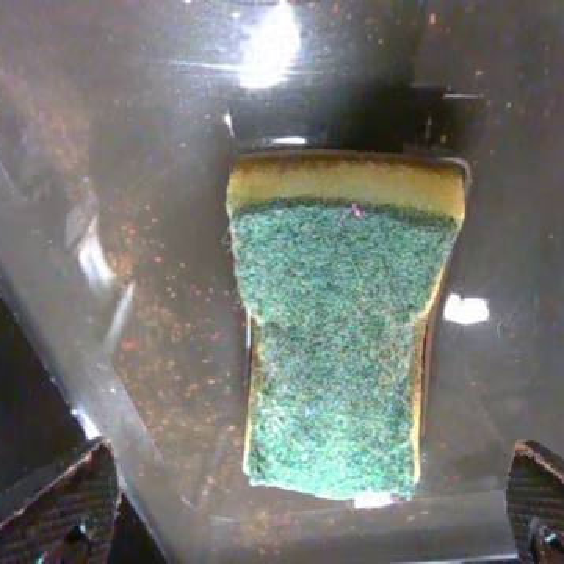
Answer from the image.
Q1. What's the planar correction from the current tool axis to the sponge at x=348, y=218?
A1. Right by 0.8 cm / up by 3.7 cm.

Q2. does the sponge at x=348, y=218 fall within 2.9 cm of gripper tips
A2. No.

